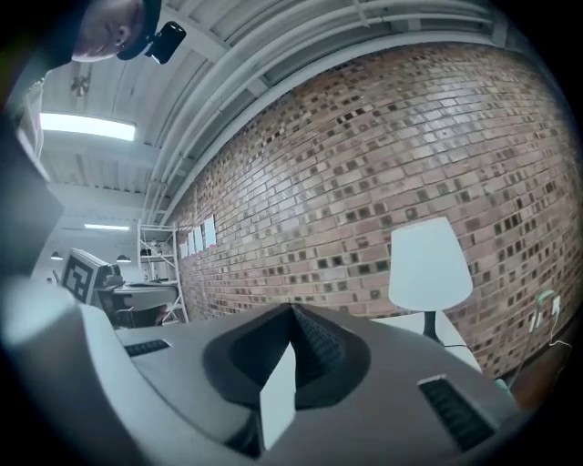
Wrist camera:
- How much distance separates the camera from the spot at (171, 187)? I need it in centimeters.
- The depth is 207.9 cm.
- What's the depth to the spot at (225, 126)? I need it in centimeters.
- It's 128.9 cm away.
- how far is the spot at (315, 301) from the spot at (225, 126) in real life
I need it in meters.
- About 1.937 m, straight-line.
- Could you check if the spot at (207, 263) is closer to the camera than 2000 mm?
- Yes
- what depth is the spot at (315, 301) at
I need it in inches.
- 25.1 in or so.
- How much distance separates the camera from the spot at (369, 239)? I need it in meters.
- 0.529 m, roughly.
